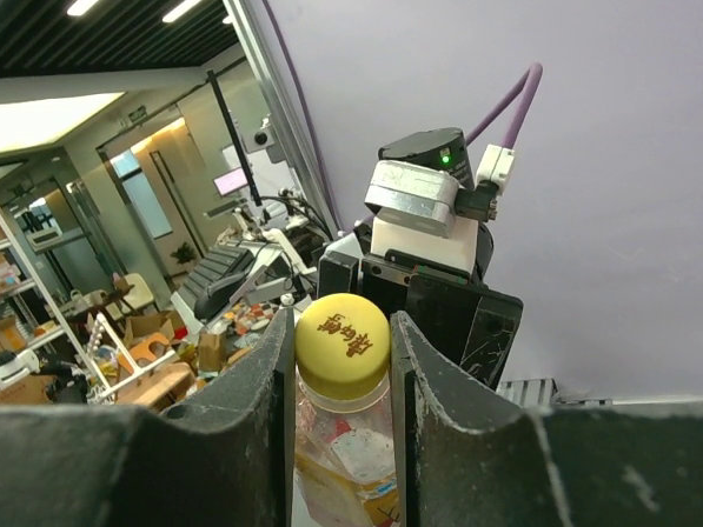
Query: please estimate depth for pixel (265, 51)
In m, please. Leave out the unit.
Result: 0.77
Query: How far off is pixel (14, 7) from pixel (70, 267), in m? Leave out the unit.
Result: 3.10
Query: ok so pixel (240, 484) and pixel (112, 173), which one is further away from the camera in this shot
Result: pixel (112, 173)
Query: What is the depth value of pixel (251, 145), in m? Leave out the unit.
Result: 0.82
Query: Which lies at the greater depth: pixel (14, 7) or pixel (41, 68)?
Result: pixel (41, 68)
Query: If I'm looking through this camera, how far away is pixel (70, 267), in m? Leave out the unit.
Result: 5.31
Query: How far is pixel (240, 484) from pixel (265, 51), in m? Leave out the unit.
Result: 0.82
